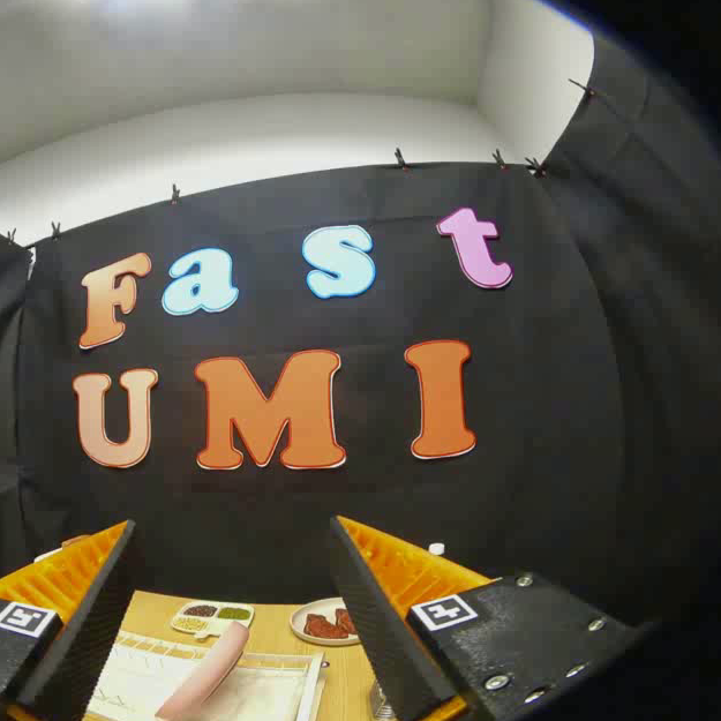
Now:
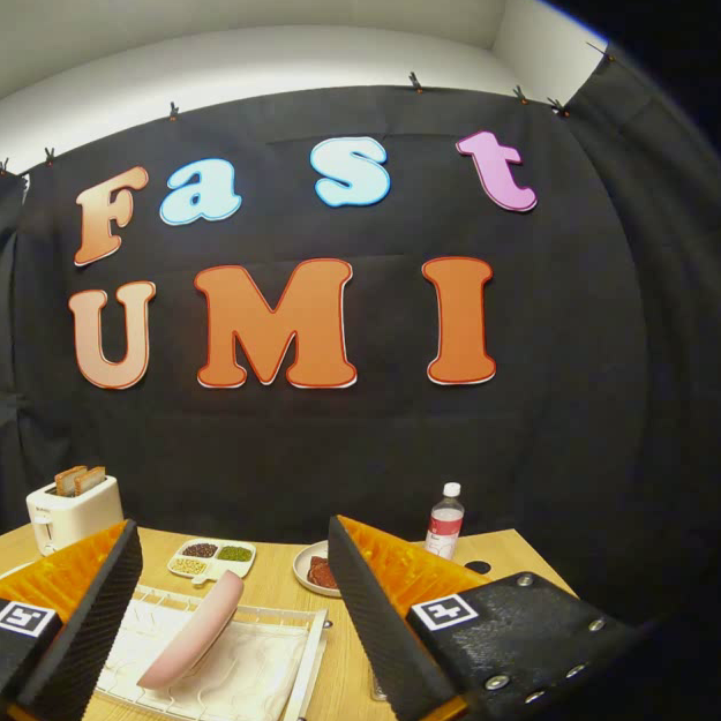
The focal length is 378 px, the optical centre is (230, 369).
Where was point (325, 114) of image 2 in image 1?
[317, 201]
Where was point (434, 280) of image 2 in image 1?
[416, 365]
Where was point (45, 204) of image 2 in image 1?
[51, 282]
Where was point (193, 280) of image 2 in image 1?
[193, 370]
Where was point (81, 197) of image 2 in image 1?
[86, 280]
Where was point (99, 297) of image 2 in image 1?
[103, 380]
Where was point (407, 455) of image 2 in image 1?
[395, 525]
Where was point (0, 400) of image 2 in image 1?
[3, 469]
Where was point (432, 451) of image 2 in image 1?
[417, 518]
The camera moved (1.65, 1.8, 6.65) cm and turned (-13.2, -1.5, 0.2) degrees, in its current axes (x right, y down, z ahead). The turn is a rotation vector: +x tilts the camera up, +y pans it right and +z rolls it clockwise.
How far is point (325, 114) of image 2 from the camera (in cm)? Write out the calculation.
Same point in image 1: (317, 201)
Lens distortion: too large to triangulate
Depth by eye ~ 76.0 cm
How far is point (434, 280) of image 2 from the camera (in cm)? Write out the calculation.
Same point in image 1: (416, 365)
Lens distortion: too large to triangulate
Depth by eye ~ 67.9 cm
